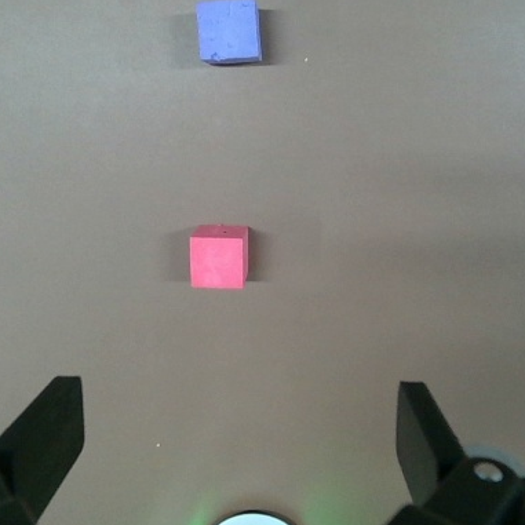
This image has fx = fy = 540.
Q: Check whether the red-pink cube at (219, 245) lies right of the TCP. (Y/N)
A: N
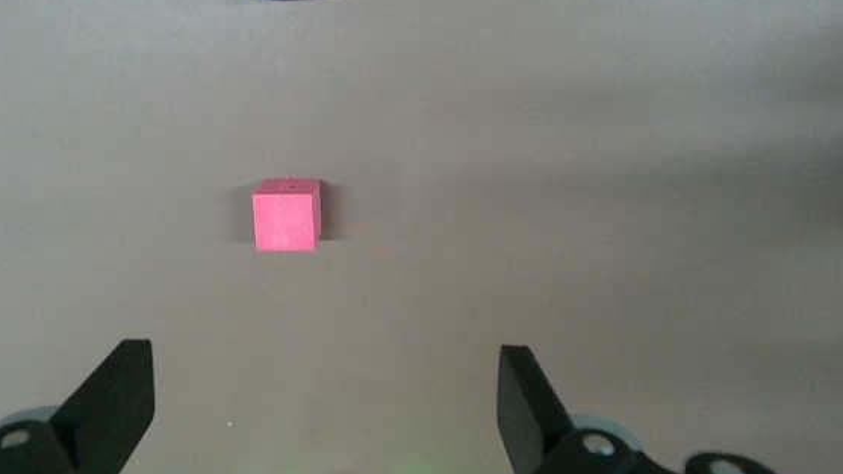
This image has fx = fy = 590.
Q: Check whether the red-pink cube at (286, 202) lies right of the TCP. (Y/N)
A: N
